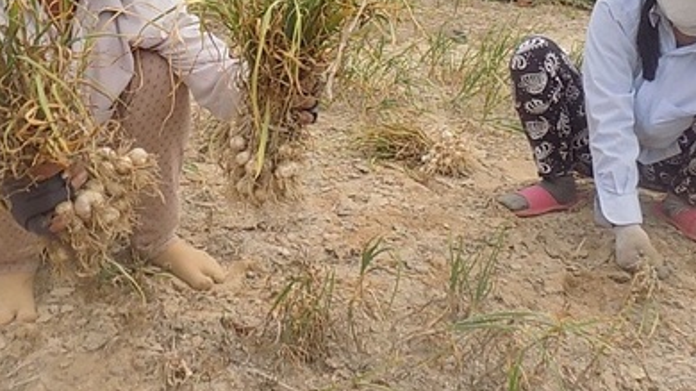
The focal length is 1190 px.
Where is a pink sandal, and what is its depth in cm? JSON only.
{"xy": [691, 224], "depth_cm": 260.3}
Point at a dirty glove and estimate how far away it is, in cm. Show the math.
Position in the image: (36, 202)
Edge pixels: (11, 213), (70, 186)
Span in the image = sqrt((70 - 11)^2 + (213 - 186)^2) = 65 px
Actual span: about 9.5 cm
Distance = focal length * actual span / span in the image = 1190 * 9.5 / 65 = 173.9 cm
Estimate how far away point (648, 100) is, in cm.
247.5
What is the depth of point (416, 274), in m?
2.295
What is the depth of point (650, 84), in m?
2.477
